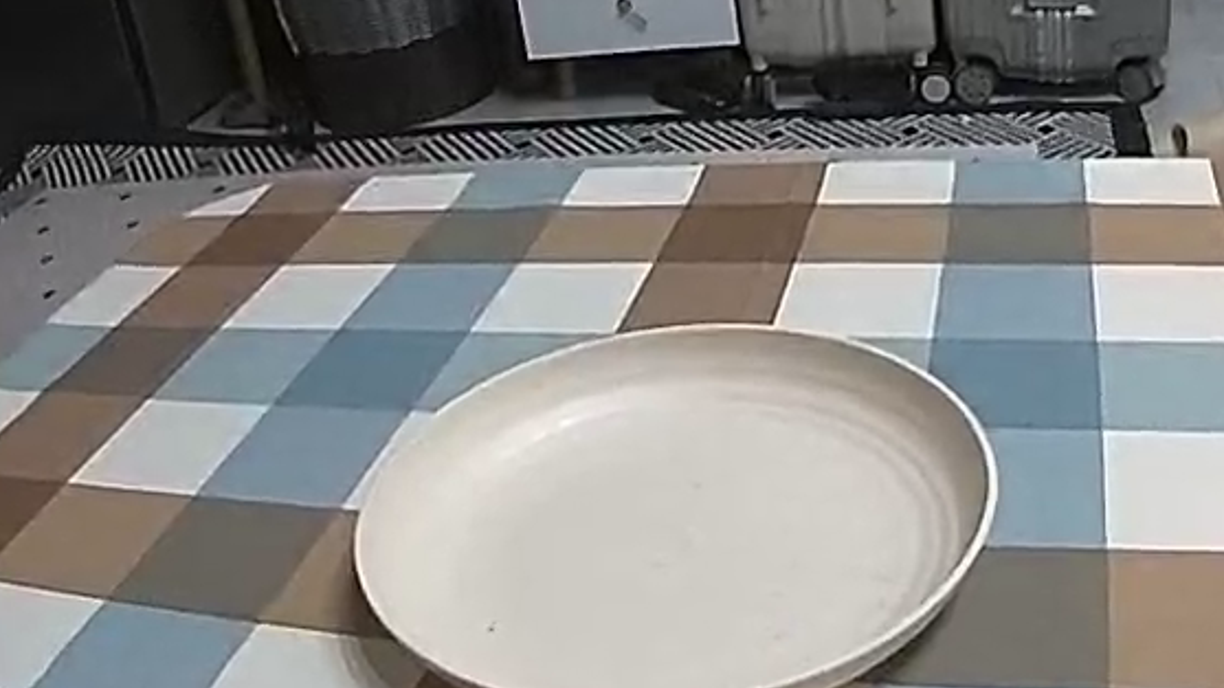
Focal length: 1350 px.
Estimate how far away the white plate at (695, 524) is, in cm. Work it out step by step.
Real size ≈ 19.6 cm
Edge pixels: (357, 567), (994, 490)
Size in the image = sqrt((994 - 357)^2 + (567 - 490)^2) = 642 px
Depth = focal length * real size / size in the image = 1350 * 19.6 / 642 = 41.2 cm
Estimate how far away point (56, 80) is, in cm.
236.1
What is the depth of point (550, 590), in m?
0.415
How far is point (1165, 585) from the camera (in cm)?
37.5
